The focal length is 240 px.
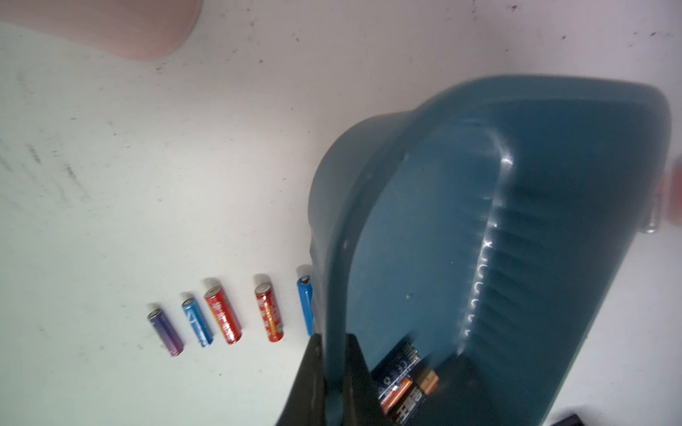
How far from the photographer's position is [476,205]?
6.33 inches

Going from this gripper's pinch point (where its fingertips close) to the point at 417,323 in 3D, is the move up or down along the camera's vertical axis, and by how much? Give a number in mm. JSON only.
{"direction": "down", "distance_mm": 34}

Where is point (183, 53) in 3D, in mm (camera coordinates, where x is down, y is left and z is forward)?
(-90, 95, 146)

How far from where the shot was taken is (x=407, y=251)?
16.1 centimetres

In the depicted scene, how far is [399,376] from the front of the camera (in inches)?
7.45

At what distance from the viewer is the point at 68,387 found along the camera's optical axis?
0.789 feet

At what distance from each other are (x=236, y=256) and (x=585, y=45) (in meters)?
0.266

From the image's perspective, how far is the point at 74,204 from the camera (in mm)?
178

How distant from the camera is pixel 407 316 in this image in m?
0.184

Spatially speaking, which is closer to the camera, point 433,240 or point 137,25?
point 137,25

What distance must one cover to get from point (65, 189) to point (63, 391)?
0.705ft

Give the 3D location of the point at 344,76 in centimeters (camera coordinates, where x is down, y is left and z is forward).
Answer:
(-7.8, -0.4, 14.9)

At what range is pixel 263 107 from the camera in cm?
15.5

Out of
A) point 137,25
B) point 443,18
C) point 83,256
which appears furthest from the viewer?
point 83,256

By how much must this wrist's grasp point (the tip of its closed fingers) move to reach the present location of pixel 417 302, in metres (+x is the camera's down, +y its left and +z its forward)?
(0.016, -0.061, 0.087)

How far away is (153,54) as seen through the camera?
14.3 centimetres

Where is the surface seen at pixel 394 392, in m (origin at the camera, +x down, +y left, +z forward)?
(0.134, -0.044, 0.187)

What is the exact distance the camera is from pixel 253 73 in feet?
0.490

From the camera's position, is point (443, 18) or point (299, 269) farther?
point (299, 269)

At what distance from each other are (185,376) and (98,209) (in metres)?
0.167

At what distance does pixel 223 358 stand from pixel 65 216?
167mm

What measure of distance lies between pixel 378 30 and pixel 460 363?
0.256m

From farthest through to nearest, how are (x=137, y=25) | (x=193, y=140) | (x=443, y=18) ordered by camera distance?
(x=193, y=140) > (x=443, y=18) > (x=137, y=25)

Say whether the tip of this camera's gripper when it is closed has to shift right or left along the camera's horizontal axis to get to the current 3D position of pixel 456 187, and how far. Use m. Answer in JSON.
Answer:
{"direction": "right", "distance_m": 0.075}

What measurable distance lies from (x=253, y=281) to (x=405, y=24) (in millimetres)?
201

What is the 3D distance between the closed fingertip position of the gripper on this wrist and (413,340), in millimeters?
127
